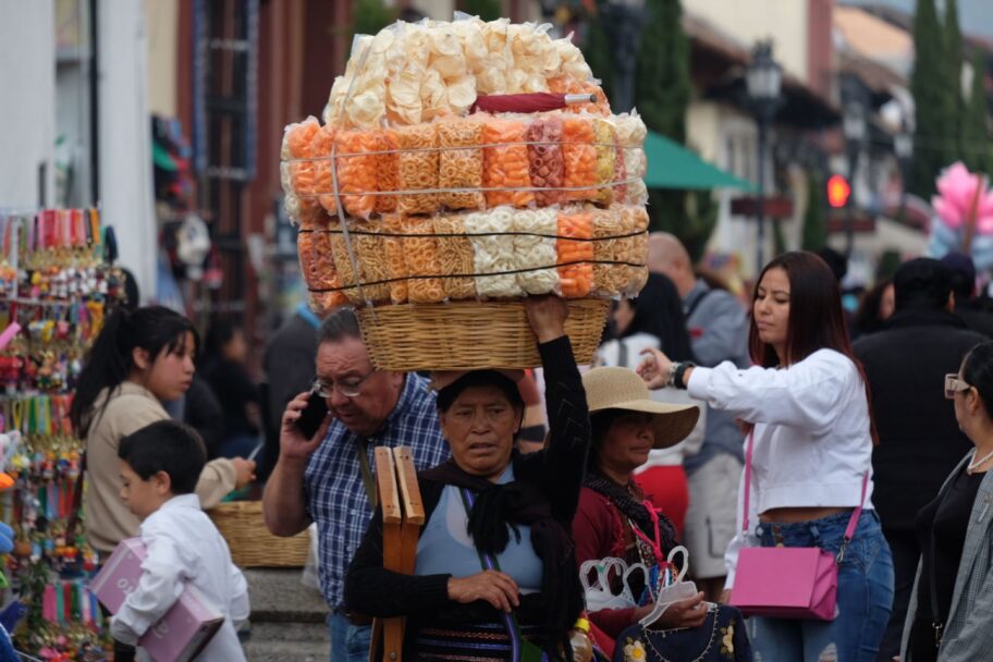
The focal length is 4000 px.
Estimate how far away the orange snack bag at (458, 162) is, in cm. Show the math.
Edge pixels: (459, 117), (462, 209)
True size ≈ 22.7 cm
Apparent size = √((462 − 459)² + (209 − 117)²) = 92 px
Distance = focal length × true size ÷ apparent size = 4000 × 22.7 ÷ 92 = 987.0 cm
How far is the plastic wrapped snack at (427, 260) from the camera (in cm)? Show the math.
Edge pixels: (418, 217), (427, 303)
True size ≈ 21.4 cm
Apparent size = √((427 − 418)² + (303 − 217)²) = 86 px
Distance = focal length × true size ÷ apparent size = 4000 × 21.4 ÷ 86 = 995.3 cm
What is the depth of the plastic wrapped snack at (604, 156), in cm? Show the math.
Edge pixels: (603, 119), (606, 205)
True size ≈ 22.0 cm
Apparent size = √((606 − 603)² + (205 − 119)²) = 86 px
Distance = focal length × true size ÷ apparent size = 4000 × 22.0 ÷ 86 = 1023.3 cm
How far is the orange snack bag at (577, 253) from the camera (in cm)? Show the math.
Edge pixels: (574, 210), (575, 297)
True size ≈ 21.6 cm
Apparent size = √((575 − 574)² + (297 − 210)²) = 87 px
Distance = focal length × true size ÷ apparent size = 4000 × 21.6 ÷ 87 = 993.1 cm
